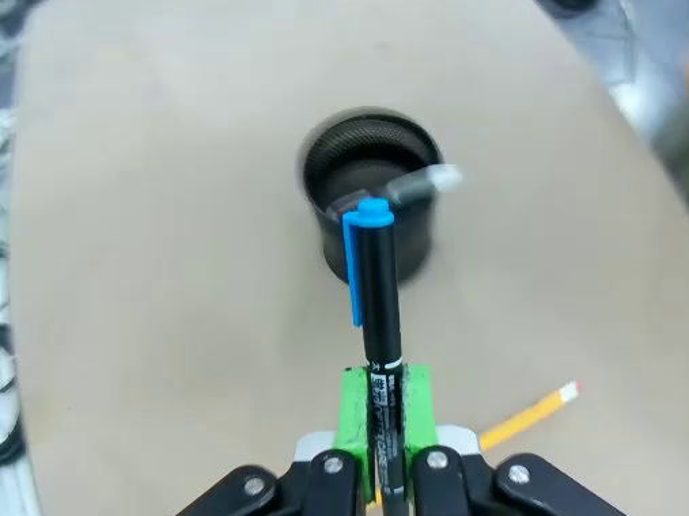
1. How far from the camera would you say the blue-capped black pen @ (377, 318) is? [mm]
116 mm
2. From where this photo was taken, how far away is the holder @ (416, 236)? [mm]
296 mm
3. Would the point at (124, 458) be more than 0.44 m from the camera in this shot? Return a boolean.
false
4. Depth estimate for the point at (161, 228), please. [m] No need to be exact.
0.39 m
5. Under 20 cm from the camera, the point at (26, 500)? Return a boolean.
false
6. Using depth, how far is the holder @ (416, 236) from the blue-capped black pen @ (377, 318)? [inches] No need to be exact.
7 in
